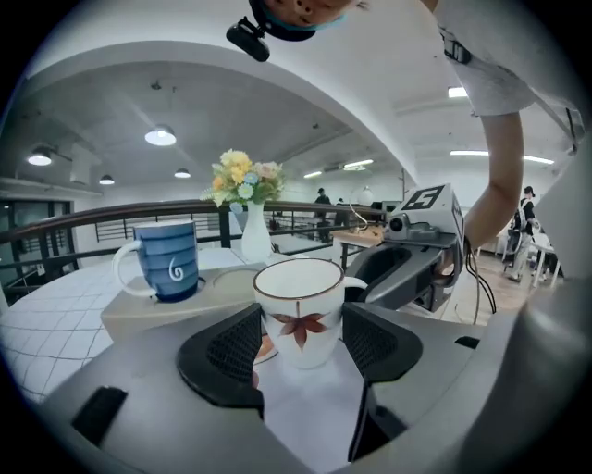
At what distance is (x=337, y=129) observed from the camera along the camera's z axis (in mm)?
2965

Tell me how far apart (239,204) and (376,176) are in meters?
5.819

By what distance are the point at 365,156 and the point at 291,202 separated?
474.5 centimetres

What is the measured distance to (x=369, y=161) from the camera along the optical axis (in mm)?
4207

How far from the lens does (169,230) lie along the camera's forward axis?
0.358 ft

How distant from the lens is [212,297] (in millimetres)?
143

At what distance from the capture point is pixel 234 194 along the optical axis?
0.360m

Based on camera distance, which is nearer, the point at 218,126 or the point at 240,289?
the point at 240,289

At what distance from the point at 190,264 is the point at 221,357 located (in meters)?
0.127

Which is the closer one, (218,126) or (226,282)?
(226,282)

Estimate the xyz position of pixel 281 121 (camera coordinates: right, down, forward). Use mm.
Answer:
(-396, -2703, 2729)

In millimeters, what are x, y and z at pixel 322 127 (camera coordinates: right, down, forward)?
(591, -2723, 2933)

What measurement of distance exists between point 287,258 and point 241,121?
366.1cm

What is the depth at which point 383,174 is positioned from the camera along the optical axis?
14.848 ft

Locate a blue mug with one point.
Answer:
[167,261]

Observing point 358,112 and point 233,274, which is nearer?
point 233,274

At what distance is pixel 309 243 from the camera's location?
3.616m

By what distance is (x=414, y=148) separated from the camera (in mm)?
3040
